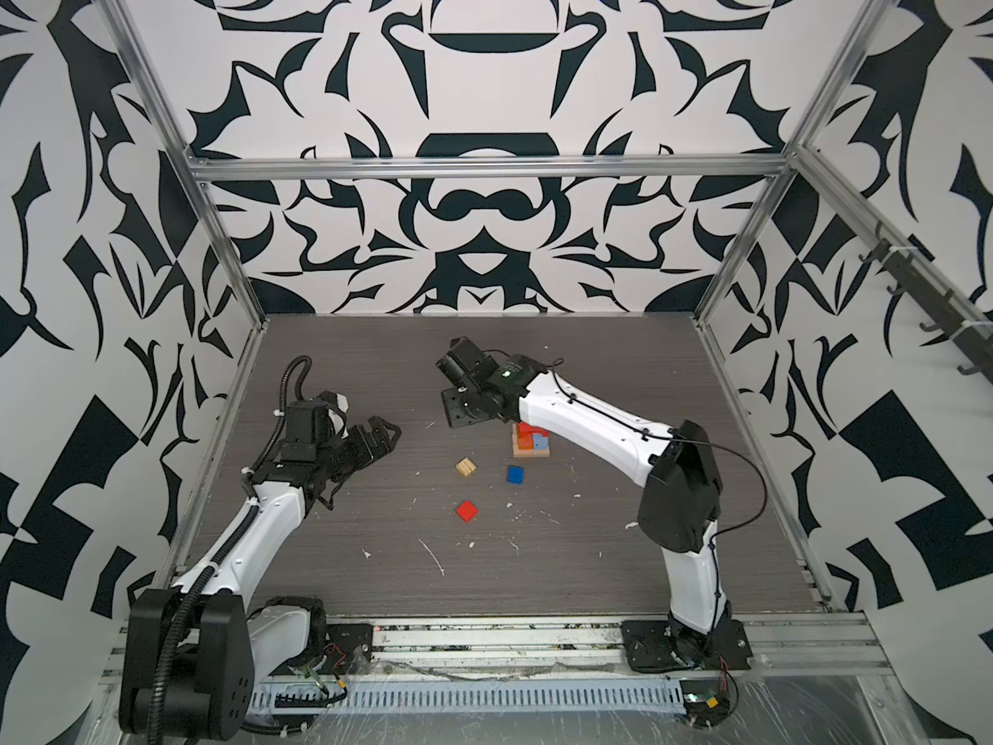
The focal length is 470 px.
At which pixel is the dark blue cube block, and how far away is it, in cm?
(517, 475), 94.9 cm
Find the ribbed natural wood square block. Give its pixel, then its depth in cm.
(465, 466), 94.7 cm
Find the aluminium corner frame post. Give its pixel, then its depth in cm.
(242, 277), 116.7 cm
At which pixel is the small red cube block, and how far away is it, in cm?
(467, 511), 89.6 cm
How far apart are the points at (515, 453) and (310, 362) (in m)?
0.468
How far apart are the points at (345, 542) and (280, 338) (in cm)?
61.9
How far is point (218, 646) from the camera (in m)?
0.406
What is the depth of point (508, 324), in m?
1.269
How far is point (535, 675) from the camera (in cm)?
73.0
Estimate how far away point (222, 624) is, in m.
0.407
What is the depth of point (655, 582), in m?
0.820
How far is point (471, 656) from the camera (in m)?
0.748
